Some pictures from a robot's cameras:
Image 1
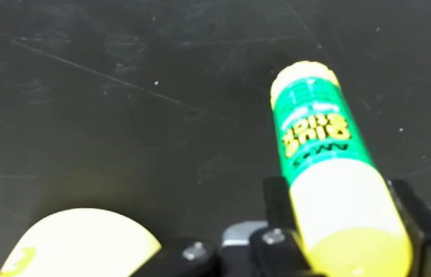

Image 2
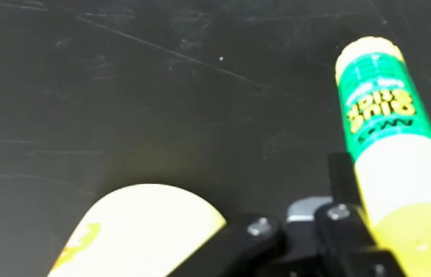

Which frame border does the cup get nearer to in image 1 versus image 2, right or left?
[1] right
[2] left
[2]
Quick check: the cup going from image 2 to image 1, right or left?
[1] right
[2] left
[2]
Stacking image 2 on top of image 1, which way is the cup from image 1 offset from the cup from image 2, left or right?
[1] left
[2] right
[1]
